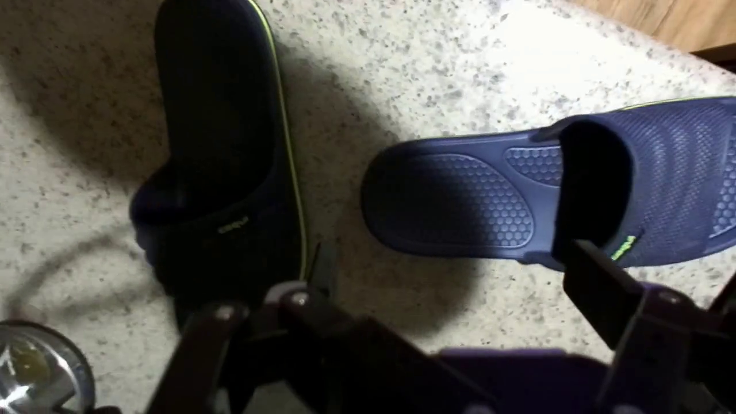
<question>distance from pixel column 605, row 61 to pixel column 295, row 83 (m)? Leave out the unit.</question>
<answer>0.216</answer>
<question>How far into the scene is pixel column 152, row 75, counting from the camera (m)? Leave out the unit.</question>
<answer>0.328</answer>
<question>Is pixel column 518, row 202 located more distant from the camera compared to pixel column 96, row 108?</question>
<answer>No</answer>
